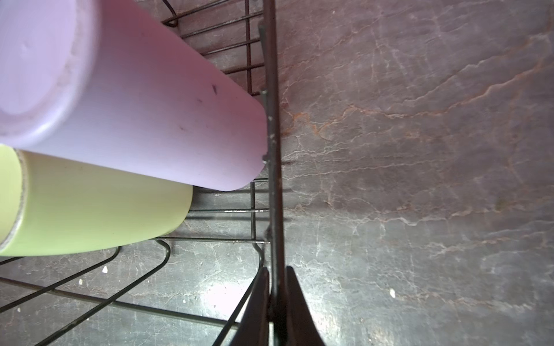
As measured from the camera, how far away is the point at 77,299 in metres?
0.259

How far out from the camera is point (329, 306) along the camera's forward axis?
6.63 inches

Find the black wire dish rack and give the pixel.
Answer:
(273, 60)

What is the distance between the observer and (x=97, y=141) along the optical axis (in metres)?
0.073

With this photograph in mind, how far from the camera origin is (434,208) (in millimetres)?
153

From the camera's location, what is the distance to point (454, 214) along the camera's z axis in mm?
149

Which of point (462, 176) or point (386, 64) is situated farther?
point (386, 64)

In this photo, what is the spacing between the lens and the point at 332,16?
19.2cm

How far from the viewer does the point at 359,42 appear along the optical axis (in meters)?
0.182

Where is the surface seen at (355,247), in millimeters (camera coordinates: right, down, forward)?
(71, 63, 167)

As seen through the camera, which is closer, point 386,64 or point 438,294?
point 438,294

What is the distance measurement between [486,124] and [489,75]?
3.7 centimetres

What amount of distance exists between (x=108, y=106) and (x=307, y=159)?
15.0 cm

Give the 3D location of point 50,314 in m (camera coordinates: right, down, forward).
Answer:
(-0.313, 0.190, 0.272)

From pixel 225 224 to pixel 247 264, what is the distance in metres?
0.044

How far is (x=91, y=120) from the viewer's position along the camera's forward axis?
2.61 inches

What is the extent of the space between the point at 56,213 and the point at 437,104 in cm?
26.9

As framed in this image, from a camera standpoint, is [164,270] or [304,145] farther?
[164,270]
